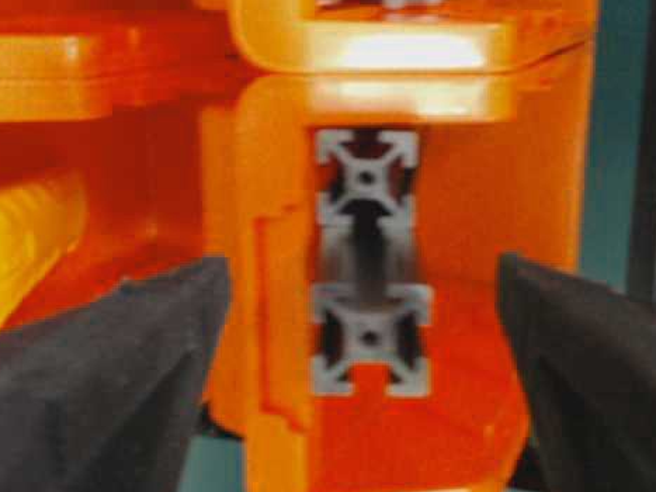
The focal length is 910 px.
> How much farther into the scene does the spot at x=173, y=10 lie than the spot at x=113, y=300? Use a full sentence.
Depth-wise, the spot at x=173, y=10 exceeds the spot at x=113, y=300 by 21.8 cm.
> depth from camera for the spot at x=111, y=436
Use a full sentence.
In this image, the depth of the spot at x=111, y=436 is roughly 10.1 cm.
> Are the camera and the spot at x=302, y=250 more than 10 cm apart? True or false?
true
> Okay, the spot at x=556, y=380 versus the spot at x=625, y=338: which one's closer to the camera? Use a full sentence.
The nearer to the camera, of the spot at x=556, y=380 and the spot at x=625, y=338, is the spot at x=625, y=338.
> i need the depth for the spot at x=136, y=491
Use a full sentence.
The camera sees the spot at x=136, y=491 at a depth of 11.9 cm.
